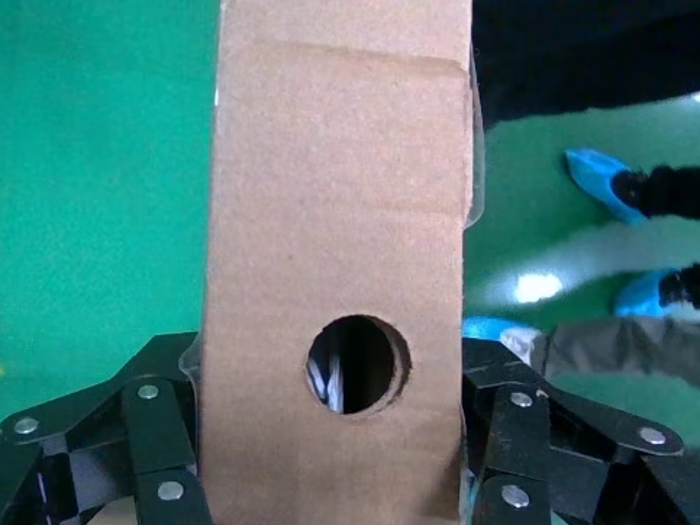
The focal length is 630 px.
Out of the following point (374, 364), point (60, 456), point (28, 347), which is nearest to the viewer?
point (60, 456)

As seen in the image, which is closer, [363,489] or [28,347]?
[363,489]

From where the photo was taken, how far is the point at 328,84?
0.392 ft

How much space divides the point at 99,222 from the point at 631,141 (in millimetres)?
1477

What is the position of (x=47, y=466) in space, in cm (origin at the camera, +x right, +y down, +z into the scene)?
(-5.0, 3.3, 9.7)

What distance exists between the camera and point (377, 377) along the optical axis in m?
0.128

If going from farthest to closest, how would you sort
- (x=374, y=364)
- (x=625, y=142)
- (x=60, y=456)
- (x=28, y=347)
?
(x=625, y=142) → (x=28, y=347) → (x=374, y=364) → (x=60, y=456)

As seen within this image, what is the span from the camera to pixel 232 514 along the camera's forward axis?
0.367 feet

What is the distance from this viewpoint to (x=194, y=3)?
0.589 meters

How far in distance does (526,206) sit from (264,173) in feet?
4.824

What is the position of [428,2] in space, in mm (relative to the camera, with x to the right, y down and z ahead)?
(14, -49, 125)

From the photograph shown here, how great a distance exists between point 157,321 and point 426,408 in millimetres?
449

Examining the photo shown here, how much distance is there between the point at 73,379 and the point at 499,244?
1.135 meters

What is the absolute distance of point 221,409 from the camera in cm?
11.2

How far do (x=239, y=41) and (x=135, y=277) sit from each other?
0.448 m

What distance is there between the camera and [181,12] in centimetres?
58.2

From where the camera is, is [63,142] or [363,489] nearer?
[363,489]

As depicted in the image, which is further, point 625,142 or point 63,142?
point 625,142

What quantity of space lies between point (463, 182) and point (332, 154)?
0.084 ft

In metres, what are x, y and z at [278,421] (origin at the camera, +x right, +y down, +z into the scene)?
(-0.013, 0.029, 0.114)

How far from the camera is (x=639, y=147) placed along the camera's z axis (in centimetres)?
167.0

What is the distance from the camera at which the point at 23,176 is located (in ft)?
1.658

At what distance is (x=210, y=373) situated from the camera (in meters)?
0.112
